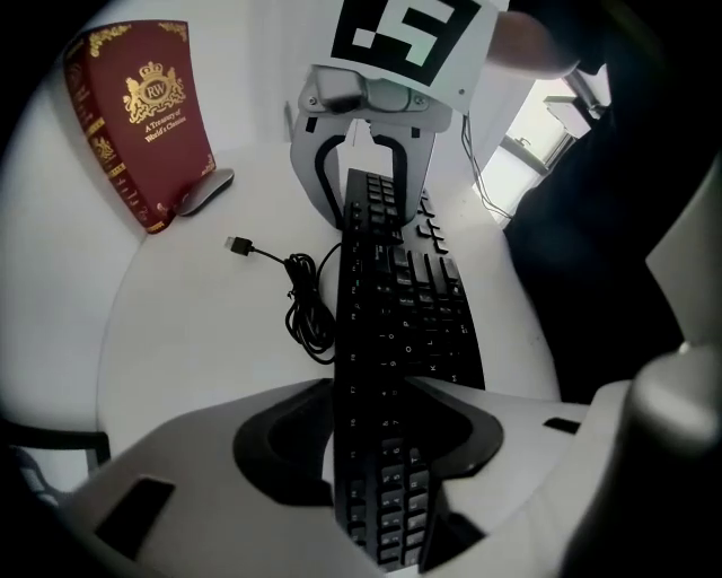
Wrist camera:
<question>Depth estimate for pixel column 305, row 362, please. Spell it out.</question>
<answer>Twelve centimetres.</answer>
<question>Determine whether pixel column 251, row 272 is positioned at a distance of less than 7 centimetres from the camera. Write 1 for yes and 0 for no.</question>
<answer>0</answer>
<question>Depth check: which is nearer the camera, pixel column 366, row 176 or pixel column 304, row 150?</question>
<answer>Pixel column 304, row 150.</answer>
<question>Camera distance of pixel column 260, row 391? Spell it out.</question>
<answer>Ten centimetres.</answer>
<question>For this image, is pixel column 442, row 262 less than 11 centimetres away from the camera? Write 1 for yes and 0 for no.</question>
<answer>0</answer>
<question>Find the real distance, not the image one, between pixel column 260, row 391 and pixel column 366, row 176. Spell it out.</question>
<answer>Twenty-six centimetres.</answer>
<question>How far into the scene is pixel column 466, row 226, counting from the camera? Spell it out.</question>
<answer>Twenty-three centimetres.</answer>
